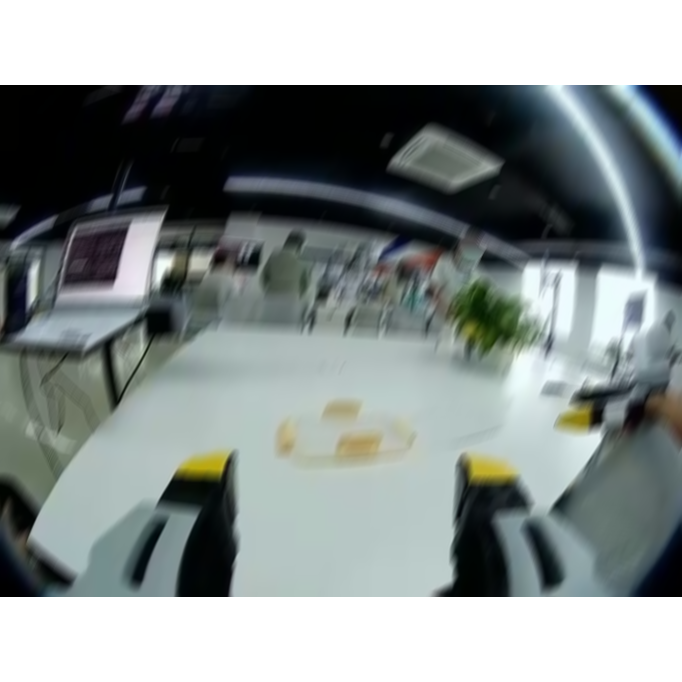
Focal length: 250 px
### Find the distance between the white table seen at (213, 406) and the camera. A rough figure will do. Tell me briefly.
Depth: 390 millimetres.

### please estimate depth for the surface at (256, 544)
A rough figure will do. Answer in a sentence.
It's about 154 millimetres away.

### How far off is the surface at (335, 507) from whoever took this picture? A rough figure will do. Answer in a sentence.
The surface at (335, 507) sits about 218 millimetres away.

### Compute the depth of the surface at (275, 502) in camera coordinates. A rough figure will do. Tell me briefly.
Depth: 212 millimetres.

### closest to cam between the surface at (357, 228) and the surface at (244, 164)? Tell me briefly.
The surface at (244, 164), by the look of it.

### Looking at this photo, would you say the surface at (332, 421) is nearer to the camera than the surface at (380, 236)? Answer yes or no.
yes

